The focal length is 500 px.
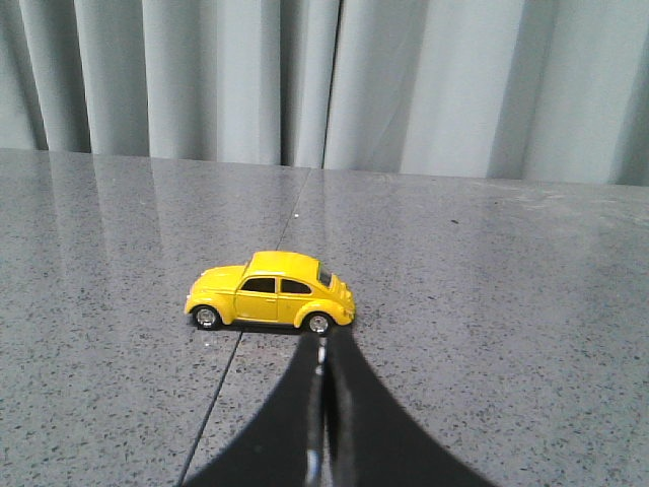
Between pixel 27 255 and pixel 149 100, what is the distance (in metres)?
0.37

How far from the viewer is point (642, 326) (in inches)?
13.04

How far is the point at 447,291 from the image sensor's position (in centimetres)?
36.5

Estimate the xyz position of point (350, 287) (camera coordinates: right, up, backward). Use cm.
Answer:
(2.1, -4.1, -36.5)

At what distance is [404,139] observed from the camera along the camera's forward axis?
0.69 meters

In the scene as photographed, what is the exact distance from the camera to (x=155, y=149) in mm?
715

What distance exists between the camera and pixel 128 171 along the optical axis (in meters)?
0.63

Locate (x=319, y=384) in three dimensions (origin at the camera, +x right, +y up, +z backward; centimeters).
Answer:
(0.0, -2.7, -8.8)

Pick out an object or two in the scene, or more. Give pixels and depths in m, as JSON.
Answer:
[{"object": "yellow beetle", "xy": [271, 290], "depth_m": 0.300}]

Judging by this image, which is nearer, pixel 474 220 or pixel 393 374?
pixel 393 374

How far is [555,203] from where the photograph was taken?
1.923 ft

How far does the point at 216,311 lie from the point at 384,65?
0.46m

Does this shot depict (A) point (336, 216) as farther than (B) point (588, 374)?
Yes

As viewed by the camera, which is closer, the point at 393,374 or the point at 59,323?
the point at 393,374

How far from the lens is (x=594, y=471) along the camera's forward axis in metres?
0.21

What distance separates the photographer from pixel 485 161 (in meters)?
0.68

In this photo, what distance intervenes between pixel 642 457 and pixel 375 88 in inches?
20.70

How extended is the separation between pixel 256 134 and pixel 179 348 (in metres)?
0.46
